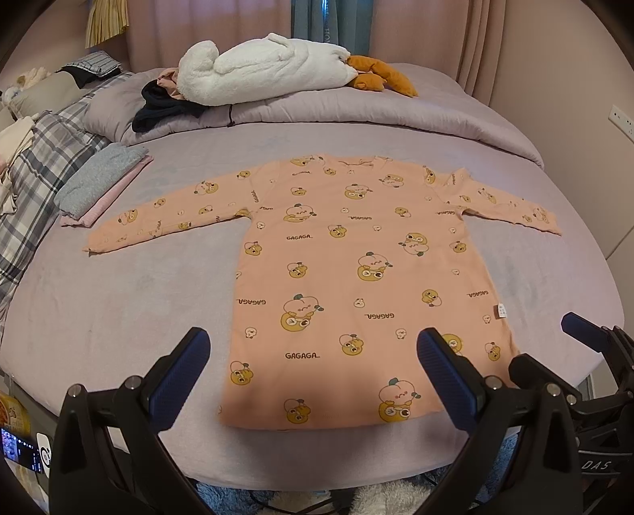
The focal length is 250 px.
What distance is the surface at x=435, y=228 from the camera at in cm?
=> 37.0
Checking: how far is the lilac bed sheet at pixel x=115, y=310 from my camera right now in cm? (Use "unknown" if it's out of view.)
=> 24.7
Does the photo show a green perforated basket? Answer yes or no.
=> No.
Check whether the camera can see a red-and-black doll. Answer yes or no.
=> No.
